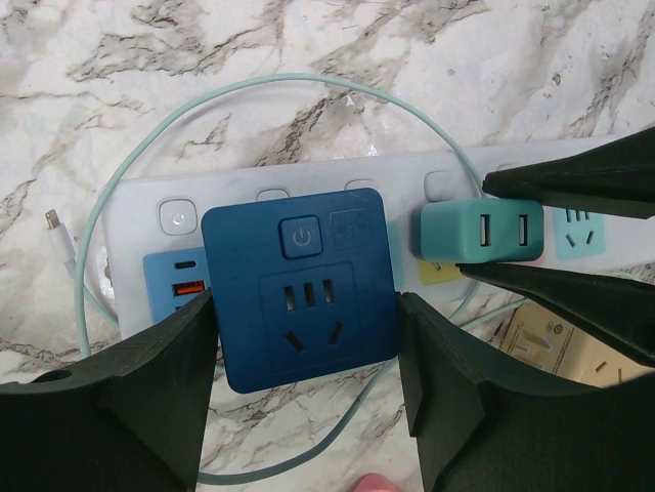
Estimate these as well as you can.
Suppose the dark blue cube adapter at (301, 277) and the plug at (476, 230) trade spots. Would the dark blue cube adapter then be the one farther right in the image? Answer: Yes
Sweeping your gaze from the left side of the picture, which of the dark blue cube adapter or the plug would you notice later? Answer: The plug
